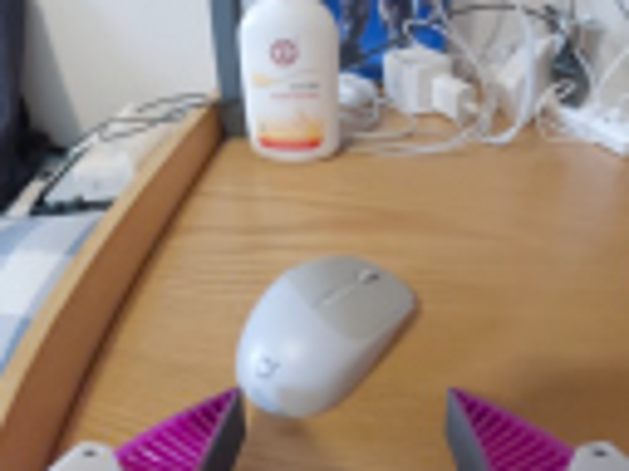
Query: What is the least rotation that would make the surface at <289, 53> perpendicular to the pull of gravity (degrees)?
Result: 89 deg
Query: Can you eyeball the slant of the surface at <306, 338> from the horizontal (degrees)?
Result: 20 deg
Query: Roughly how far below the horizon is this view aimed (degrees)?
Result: 40 deg
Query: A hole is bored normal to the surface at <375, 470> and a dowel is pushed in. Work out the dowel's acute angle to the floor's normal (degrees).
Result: 0 deg
